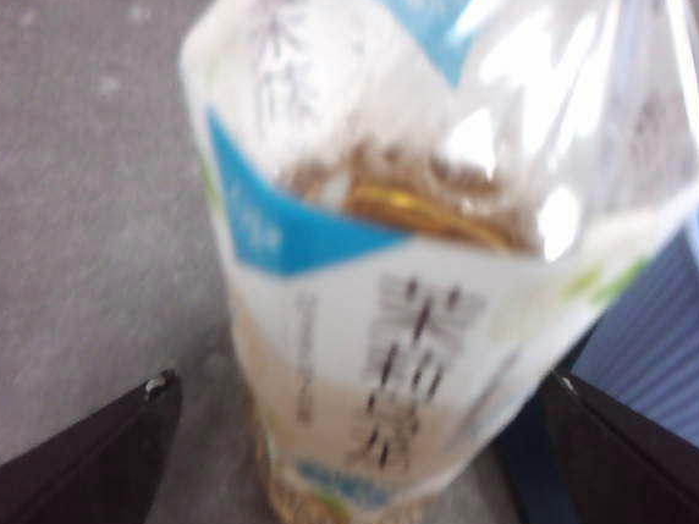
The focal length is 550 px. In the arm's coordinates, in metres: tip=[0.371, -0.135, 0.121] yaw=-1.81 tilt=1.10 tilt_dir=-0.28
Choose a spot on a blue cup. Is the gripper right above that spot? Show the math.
Blue cup: pixel (664, 352)
Going straight down, the gripper lands at: (342, 522)
Offset right in the image ≈ 0.082 m
Offset up in the image ≈ 0.019 m
Image right, in the arm's axes = (cos(yaw), sin(yaw)) = (cos(-1.81), sin(-1.81)) = (-0.237, -0.972)
Image up, in the arm's axes = (-sin(yaw), cos(yaw)) = (0.972, -0.237)
Move = offset right * image right + offset up * image up = 0.082 * (-0.237, -0.972) + 0.019 * (0.972, -0.237) = (-0.001, -0.084) m
Target = tip + move = (0.371, -0.135) + (-0.001, -0.084) = (0.370, -0.219) m
Distance to move = sqrt((-0.001)^2 + (-0.084)^2) = 0.084 m
Lined up (within 0.02 m)? 0.084 >= 0.02, so no
